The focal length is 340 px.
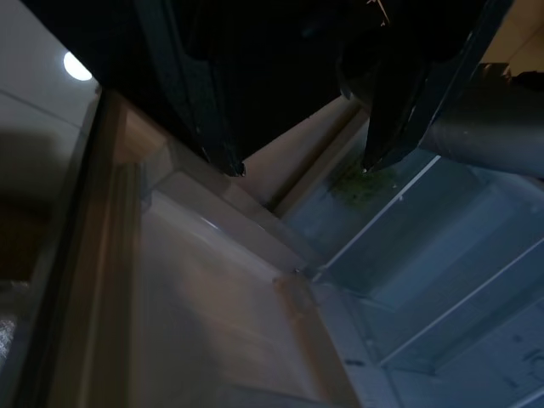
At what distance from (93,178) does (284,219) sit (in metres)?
0.577

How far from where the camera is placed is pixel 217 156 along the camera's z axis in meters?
0.096

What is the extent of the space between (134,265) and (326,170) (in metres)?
0.640

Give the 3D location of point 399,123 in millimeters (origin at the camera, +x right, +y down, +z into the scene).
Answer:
(31, -21, 82)

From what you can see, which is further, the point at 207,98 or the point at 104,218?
the point at 104,218

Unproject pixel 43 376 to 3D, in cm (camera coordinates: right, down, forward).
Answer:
(-15.3, 11.1, 21.9)

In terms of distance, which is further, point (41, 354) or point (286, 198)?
point (286, 198)

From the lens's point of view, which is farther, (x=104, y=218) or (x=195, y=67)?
(x=104, y=218)

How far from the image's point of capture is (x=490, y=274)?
25.54 inches

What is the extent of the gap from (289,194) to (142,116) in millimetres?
467

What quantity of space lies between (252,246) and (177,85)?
538 mm

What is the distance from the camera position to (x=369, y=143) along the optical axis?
0.344ft

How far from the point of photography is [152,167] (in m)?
0.427

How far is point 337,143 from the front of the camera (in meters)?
0.873

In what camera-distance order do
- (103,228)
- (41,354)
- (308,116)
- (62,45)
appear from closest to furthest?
(41,354)
(103,228)
(62,45)
(308,116)

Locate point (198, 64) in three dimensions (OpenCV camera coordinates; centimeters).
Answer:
(-1.5, -2.9, 6.7)

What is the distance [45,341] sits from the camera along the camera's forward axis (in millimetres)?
237

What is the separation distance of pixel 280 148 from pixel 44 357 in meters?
0.730

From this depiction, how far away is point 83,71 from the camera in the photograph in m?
0.645

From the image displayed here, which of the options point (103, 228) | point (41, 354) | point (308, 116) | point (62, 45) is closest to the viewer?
point (41, 354)

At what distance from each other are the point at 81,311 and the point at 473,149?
34.6 cm

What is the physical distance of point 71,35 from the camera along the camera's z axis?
23.54 inches

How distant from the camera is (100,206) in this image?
0.350 m
